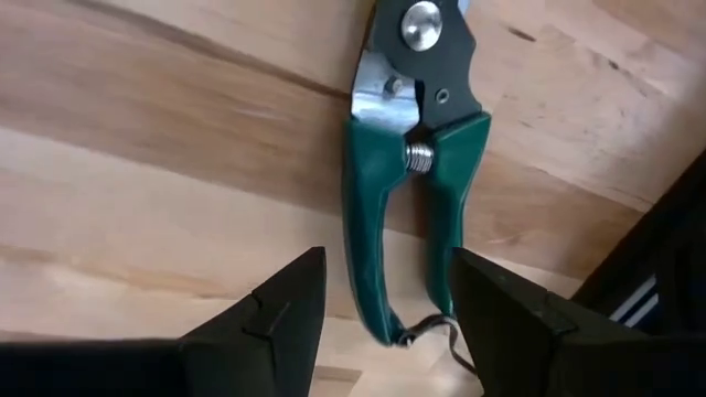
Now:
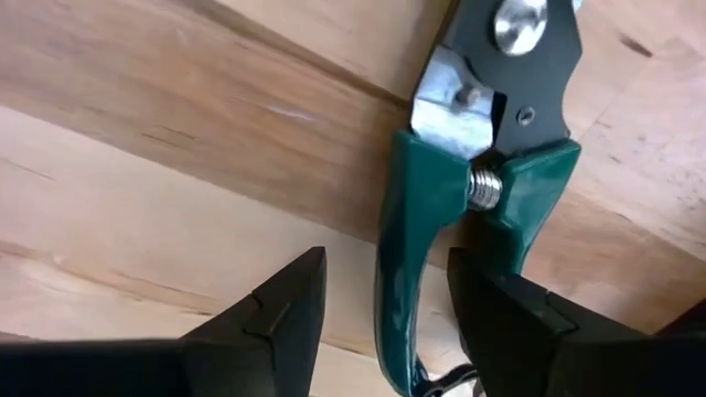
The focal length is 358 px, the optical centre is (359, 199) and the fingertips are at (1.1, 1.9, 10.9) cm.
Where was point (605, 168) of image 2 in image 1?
[518, 131]
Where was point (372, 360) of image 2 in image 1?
[358, 323]
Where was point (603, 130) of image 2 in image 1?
[511, 102]
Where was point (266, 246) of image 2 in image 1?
[253, 230]
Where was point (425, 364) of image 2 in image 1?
[398, 314]
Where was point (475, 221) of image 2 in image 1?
[417, 183]
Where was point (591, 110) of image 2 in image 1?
[498, 87]
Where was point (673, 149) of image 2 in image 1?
[569, 112]
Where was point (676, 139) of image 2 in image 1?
[569, 104]
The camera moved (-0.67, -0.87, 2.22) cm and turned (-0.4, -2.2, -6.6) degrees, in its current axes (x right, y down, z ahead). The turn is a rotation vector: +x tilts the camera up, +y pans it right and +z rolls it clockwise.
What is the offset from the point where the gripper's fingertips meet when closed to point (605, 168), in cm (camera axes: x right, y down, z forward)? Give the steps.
In image 1: (518, 131)
Lens distortion: small
Without the rotation = (518, 131) rotated by (0.4, 2.2, 6.6) degrees = (542, 147)
Parallax in x = 542 − 605 = -63 px
Pixels from centre = 542 − 359 = 183 px
Depth = (focal length × move right − pixels from centre × move ahead) ÷ parallax = (358 × (-0.67) − 183 × 2.22) ÷ (-63) = (-239.86 − 406.26) ÷ (-63) = -646.12 ÷ (-63) = 10.3 cm
Right of the camera = (x − centre x) × depth ÷ focal length = (605 − 359) × 10.3 ÷ 358 = 7.1 cm
Down from the camera = (y − centre y) × depth ÷ focal length = (168 − 199) × 10.3 ÷ 358 = -0.9 cm
From the fingertips = (right, down, depth) − fingertips = (7.1, -0.9, 10.3) − (1.1, 1.9, 10.9) = (6.0, -2.8, -0.6) cm
Is that point where the fingertips would close? no
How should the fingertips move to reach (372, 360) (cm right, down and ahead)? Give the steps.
In image 1: (358, 323)
Lens distortion: small
Without the rotation = (358, 323) rotated by (0.4, 2.2, 6.6) degrees = (358, 320)
Parallax in y = 320 − 360 = -40 px
Pixels from centre = 320 − 199 = 121 px
Depth = (focal length × move down − pixels from centre × move ahead) ÷ parallax = (358 × (-0.87) − 121 × 2.22) ÷ (-40) = (-311.46 − 268.62) ÷ (-40) = -580.08 ÷ (-40) = 14.5 cm
Right of the camera = (x − centre x) × depth ÷ focal length = (372 − 359) × 14.5 ÷ 358 = 0.5 cm
Down from the camera = (y − centre y) × depth ÷ focal length = (360 − 199) × 14.5 ÷ 358 = 6.5 cm
From the fingertips = (right, down, depth) − fingertips = (0.5, 6.5, 14.5) − (1.1, 1.9, 10.9) = (-0.6, 4.6, 3.6) cm
Is that point where the fingertips would close? no
